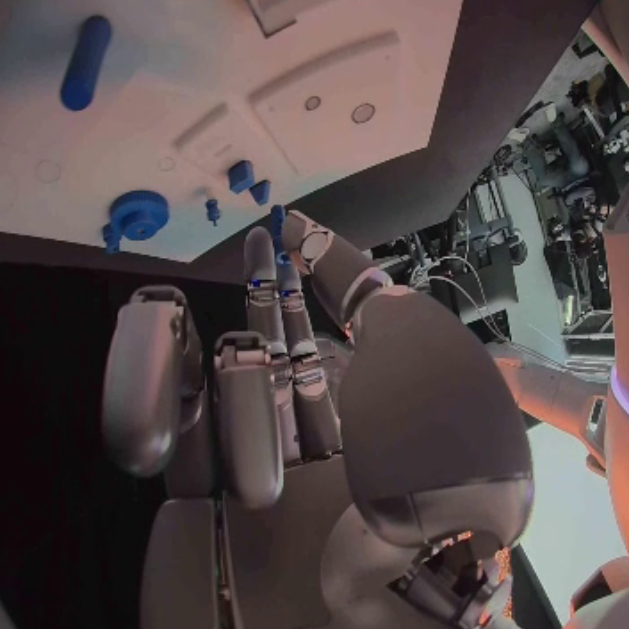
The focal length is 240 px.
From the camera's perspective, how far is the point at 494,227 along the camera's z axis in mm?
1212

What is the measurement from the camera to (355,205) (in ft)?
1.291

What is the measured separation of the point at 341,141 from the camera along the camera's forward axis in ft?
0.717

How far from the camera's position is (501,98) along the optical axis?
18.1cm

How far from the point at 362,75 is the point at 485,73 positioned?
13.7cm

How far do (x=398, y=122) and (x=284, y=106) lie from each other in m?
0.125

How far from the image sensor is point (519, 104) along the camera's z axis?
7.29 inches

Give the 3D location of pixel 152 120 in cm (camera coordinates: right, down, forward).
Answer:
(-11.7, -10.8, 12.9)

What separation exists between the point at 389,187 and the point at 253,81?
11.04 inches

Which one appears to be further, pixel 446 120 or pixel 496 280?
pixel 496 280

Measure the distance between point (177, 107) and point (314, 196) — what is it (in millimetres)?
217

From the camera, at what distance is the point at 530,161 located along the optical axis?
5.389 feet

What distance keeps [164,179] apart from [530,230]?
12.327ft

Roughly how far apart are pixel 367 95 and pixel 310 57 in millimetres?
60

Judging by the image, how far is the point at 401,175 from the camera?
33.0 centimetres

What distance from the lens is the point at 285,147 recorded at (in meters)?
0.203

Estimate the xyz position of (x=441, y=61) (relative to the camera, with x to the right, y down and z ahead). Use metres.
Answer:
(0.099, -0.171, 0.139)

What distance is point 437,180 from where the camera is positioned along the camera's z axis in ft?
1.222

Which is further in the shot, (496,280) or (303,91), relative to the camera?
(496,280)

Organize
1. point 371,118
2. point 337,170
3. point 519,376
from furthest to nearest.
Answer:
point 519,376 → point 337,170 → point 371,118

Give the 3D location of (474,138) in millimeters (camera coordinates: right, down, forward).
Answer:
(223, -206, 258)

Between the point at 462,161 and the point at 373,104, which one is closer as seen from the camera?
the point at 373,104

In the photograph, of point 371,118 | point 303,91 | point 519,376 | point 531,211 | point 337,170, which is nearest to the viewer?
point 303,91
